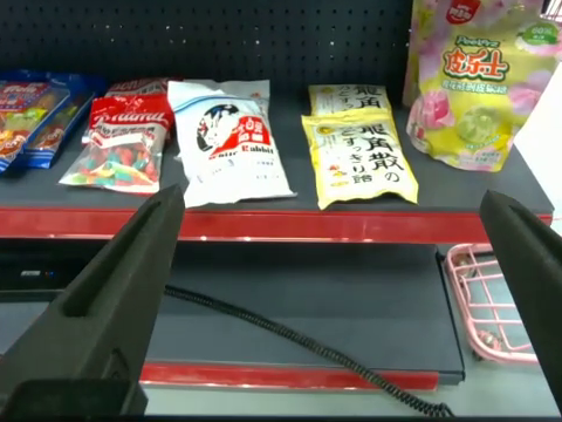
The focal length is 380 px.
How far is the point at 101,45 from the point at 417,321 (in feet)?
2.422

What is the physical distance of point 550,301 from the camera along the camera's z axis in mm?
86

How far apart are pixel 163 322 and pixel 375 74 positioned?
1.972 feet

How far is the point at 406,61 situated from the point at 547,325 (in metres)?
0.595

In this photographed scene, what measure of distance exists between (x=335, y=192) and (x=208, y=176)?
147mm

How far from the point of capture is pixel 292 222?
455mm

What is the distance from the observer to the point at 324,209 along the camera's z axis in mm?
447

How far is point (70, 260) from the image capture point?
0.853m

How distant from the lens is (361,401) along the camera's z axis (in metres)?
0.699

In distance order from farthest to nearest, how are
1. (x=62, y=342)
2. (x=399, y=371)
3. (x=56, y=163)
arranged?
(x=399, y=371)
(x=56, y=163)
(x=62, y=342)

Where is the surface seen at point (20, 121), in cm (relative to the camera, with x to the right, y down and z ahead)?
(-35.3, -12.2, 55.2)

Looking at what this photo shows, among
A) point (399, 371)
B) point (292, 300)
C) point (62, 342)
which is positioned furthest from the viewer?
point (292, 300)

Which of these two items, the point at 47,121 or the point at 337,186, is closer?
the point at 337,186

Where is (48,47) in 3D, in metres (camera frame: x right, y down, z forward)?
(-0.371, -0.262, 0.649)

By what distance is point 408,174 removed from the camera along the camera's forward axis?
1.537 feet

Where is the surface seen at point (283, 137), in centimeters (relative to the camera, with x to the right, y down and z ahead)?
(0.5, -10.4, 55.7)

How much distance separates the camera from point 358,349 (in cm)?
70.9

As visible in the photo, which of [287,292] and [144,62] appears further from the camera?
[287,292]

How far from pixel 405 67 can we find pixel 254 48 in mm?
241

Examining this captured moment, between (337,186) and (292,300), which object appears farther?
(292,300)

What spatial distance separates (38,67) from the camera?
674mm

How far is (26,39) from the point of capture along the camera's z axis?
64.6 cm

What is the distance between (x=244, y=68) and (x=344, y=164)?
0.272 m
